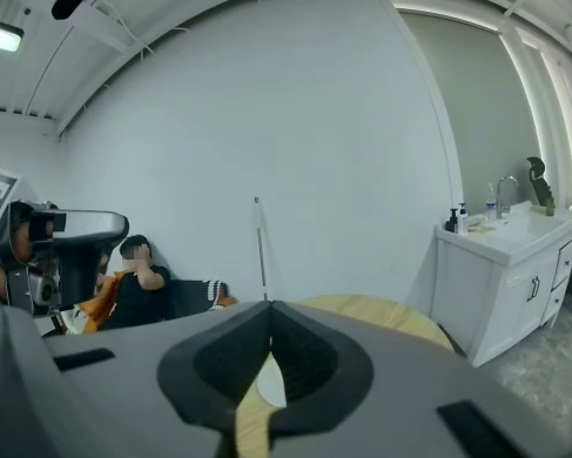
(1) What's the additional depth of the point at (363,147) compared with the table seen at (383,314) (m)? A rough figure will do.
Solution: 0.38
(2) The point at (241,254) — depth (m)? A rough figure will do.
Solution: 1.08
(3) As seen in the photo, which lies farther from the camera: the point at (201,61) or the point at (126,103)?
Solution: point at (126,103)
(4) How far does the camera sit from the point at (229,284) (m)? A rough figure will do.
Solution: 1.13
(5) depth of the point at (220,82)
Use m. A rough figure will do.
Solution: 0.93
